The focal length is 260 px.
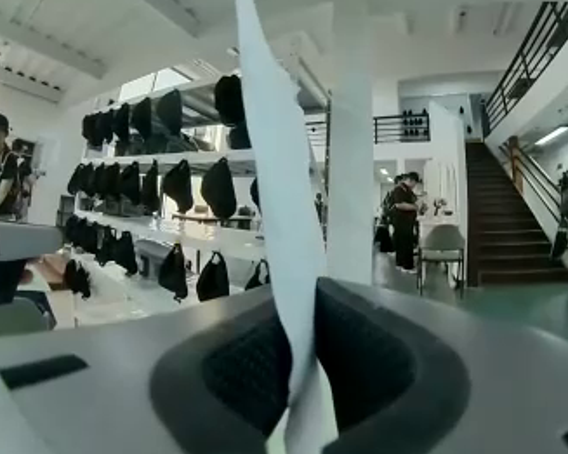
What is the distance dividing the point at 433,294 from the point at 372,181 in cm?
189.8

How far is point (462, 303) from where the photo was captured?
2224mm

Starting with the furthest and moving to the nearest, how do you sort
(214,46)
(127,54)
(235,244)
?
1. (127,54)
2. (214,46)
3. (235,244)

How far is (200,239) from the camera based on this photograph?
122.7cm

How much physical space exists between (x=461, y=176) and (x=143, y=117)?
3111 millimetres

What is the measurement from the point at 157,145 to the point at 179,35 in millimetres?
1327

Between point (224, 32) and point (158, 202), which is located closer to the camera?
point (158, 202)

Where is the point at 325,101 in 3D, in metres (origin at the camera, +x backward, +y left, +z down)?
(-1.445, -0.247, -0.751)

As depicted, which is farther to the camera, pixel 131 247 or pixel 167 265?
pixel 131 247

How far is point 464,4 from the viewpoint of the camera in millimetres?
1046

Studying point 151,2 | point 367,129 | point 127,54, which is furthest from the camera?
point 127,54

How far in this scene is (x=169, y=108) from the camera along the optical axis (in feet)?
4.150

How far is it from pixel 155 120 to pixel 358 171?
1.275 metres

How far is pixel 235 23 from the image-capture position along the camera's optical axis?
68.49 inches

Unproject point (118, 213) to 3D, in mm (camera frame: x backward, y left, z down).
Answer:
(-1926, 1278, -52)

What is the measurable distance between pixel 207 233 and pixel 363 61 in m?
1.316

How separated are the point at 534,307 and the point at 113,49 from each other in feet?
17.012

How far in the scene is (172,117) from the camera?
128.1 cm

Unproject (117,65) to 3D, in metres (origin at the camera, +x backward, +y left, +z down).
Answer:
(-2.724, 2.262, -1.934)

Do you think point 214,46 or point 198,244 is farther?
point 214,46

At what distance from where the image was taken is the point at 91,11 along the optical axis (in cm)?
170.7

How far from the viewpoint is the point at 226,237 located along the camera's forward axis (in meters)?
1.344

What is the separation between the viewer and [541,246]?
250.5 cm
